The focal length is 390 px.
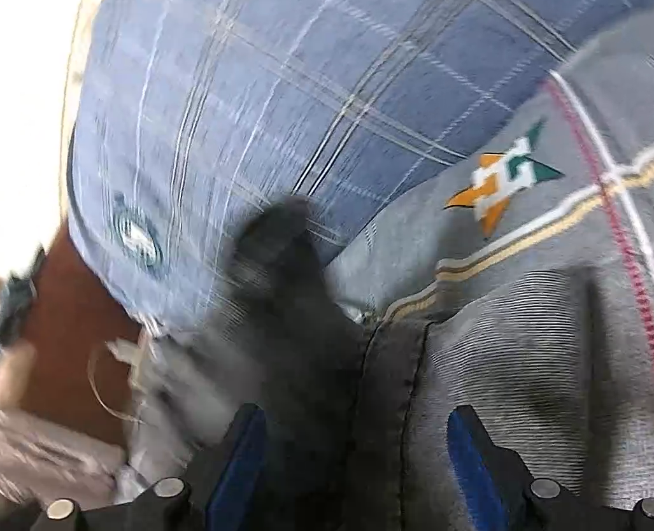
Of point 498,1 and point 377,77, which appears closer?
point 498,1

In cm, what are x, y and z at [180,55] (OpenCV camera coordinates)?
(-15.7, -22.6, 35.3)

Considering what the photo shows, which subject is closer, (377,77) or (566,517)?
(566,517)

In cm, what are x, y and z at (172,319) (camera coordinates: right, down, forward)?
(-29.7, 9.7, 70.4)

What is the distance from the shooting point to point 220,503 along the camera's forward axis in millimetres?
72

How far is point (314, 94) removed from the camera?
0.334 m

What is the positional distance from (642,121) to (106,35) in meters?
0.535

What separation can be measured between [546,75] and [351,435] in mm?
303

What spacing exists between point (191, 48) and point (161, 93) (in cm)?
7.4

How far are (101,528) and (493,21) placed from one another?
347 millimetres

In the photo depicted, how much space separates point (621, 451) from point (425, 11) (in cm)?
30.8

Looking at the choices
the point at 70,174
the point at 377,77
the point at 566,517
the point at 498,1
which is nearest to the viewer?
the point at 566,517

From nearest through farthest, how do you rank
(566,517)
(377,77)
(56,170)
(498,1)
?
(566,517), (498,1), (377,77), (56,170)

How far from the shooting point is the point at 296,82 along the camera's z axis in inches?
13.07

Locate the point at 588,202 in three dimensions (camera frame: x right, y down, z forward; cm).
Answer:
(13.5, -3.7, 17.0)

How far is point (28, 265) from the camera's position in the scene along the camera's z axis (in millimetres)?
754

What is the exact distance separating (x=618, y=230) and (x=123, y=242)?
0.674 metres

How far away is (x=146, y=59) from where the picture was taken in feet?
1.217

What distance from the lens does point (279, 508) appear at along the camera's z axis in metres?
0.147

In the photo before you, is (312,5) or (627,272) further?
(312,5)

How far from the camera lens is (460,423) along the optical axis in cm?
10.2

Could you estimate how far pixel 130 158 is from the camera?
479 millimetres

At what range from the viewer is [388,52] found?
11.24 inches
